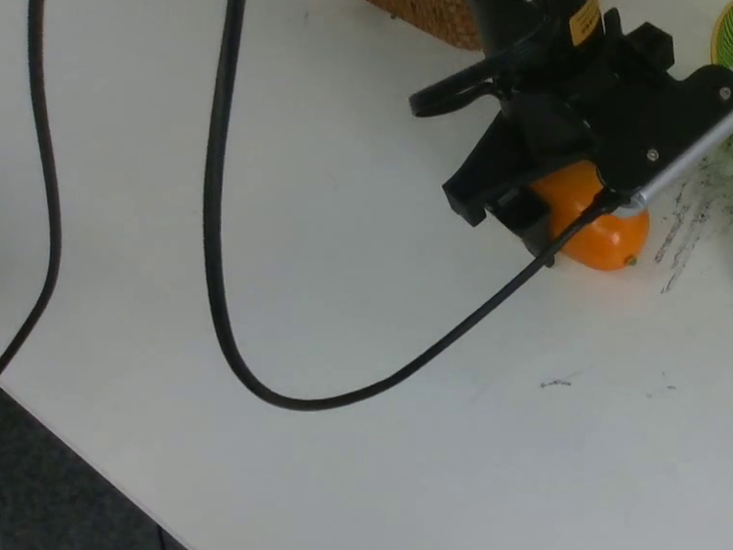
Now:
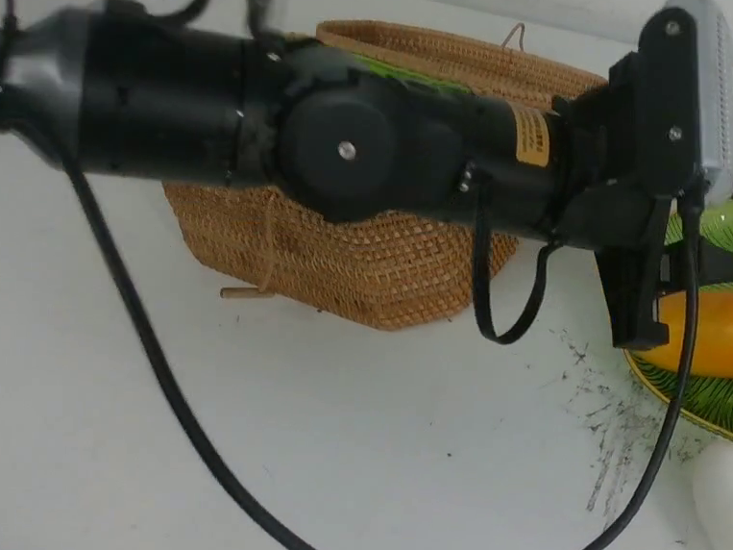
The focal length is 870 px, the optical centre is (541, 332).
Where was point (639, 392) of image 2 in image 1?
[726, 150]
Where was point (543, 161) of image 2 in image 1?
moved
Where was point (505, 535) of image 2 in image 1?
[567, 274]
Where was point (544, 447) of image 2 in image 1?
hidden
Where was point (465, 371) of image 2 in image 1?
hidden
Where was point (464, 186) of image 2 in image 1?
moved
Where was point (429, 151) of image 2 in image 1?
moved
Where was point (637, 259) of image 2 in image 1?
moved
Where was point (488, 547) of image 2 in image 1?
[549, 283]
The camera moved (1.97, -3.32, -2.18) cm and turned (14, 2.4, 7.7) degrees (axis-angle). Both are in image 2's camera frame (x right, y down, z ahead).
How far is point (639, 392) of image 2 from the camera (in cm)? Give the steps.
Same point in image 1: (726, 150)
Lens distortion: small
With the camera's turn undone = (726, 150) rotated by (-14, -2.4, -7.7) degrees = (673, 345)
Parallax in y = 345 - 392 = -47 px
Pixels from centre = 345 - 332 = 13 px
Depth = (focal length · move down - pixels from centre · move ahead) / parallax = (870 · (-3.32) - 13 · (-2.18)) / (-47) = (-2888.4 - (-28.34)) / (-47) = -2860.06 / (-47) = 60.9 cm
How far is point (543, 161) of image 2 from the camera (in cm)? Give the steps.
Same point in image 1: it moved, so can't triangulate
Depth ≈ 37.5 cm
